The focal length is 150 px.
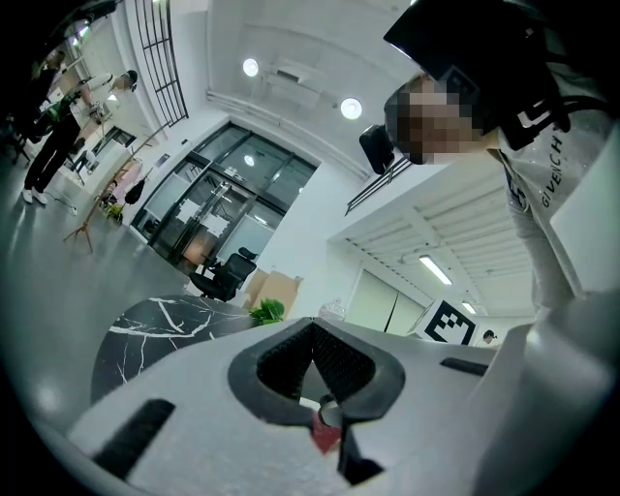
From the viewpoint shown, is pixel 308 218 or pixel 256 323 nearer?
pixel 256 323

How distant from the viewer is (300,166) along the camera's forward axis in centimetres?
414.1

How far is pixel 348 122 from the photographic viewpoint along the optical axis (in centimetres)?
312.6

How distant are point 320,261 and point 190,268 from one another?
3046mm

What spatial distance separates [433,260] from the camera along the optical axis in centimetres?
219.7

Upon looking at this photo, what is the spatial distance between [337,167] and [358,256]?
2760mm

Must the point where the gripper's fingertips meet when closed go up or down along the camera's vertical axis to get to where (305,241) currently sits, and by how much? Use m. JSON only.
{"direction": "up", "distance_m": 0.174}

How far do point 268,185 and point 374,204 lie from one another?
2812 mm

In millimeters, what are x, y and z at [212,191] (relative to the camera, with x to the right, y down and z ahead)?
(-2517, -1430, 3217)

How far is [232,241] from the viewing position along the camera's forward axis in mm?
3221

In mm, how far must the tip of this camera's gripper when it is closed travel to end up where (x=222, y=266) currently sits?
2455

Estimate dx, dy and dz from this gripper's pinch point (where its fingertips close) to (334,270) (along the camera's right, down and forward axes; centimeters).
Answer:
(57.4, 52.7, 338.0)

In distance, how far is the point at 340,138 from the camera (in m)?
3.612

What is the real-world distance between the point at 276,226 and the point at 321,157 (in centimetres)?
251.1

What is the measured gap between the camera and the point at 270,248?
312.7 cm

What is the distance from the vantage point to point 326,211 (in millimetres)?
3689

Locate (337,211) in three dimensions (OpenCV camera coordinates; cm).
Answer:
(71.4, -93.8, 378.7)

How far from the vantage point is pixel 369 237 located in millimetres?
3247

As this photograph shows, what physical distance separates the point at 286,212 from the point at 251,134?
3.054 metres

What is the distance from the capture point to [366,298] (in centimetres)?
381.7

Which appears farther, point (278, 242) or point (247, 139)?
point (247, 139)

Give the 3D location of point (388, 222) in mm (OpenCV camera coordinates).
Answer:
(1442, -454, 2492)

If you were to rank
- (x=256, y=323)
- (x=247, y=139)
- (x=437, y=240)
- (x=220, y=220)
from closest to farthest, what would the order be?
1. (x=256, y=323)
2. (x=437, y=240)
3. (x=220, y=220)
4. (x=247, y=139)

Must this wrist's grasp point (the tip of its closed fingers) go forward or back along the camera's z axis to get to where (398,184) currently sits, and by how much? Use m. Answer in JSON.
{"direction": "forward", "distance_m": 1.646}

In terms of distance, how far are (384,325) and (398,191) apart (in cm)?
391.1

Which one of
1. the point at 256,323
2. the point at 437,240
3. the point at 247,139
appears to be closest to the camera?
the point at 256,323

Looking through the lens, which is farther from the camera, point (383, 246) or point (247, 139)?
point (247, 139)
